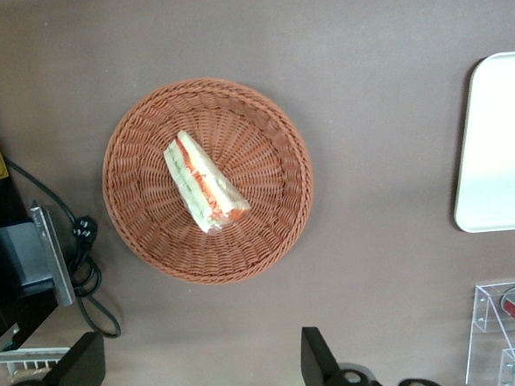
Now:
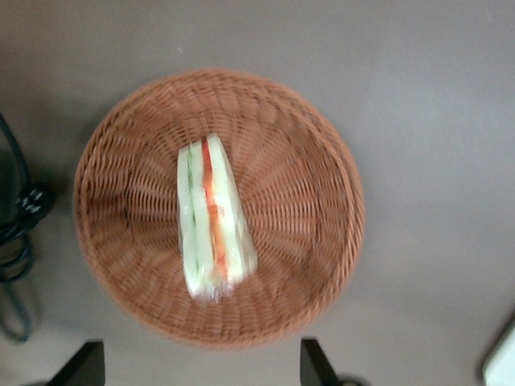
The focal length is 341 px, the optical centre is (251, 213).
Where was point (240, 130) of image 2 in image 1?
[197, 120]
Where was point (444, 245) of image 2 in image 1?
[379, 138]
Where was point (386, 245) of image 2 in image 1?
[337, 156]
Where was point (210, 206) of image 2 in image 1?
[195, 175]
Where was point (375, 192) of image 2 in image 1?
[310, 122]
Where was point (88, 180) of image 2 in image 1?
[113, 197]
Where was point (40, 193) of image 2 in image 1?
[86, 222]
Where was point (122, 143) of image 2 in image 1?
[124, 164]
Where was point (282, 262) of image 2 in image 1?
[268, 201]
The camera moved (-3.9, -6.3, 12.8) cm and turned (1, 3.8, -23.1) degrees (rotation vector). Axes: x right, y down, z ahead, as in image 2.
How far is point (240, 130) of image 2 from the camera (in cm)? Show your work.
Match in image 1: (197, 120)
Lens distortion: small
Corrected for the turn = (197, 120) rotated by (-1, -3.8, 23.1) degrees = (215, 107)
Shift in x = 215 - 240 = -25 px
Pixels from centre = 215 - 251 = -36 px
Depth = (focal length * move right - pixels from centre * move ahead) / shift = (341 * (-3.9) - (-36) * 12.8) / (-25) = (-1329.9 - (-460.8)) / (-25) = -869.1 / (-25) = 34.8 cm
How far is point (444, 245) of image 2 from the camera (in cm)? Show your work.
Match in image 1: (379, 138)
Lens distortion: small
Corrected for the turn = (379, 138) rotated by (-1, -3.8, 23.1) degrees = (371, 196)
Shift in x = 371 - 444 = -73 px
Pixels from centre = 371 - 251 = 120 px
Depth = (focal length * move right - pixels from centre * move ahead) / shift = (341 * (-3.9) - 120 * 12.8) / (-73) = (-1329.9 - 1536) / (-73) = -2865.9 / (-73) = 39.3 cm
